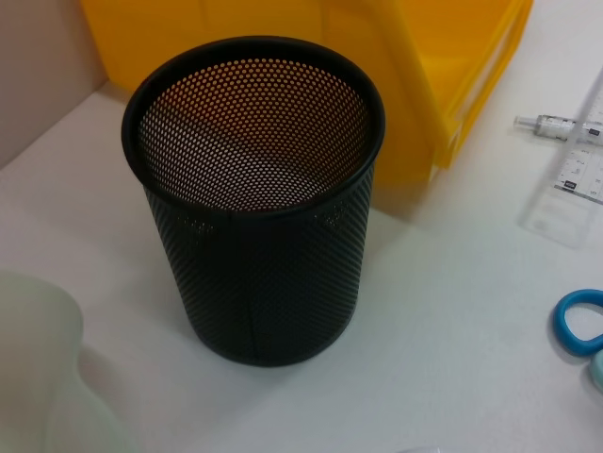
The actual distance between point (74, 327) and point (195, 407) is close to 6.3 cm.
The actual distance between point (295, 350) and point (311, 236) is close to 7.4 cm.
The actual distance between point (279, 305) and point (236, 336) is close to 3.0 cm.
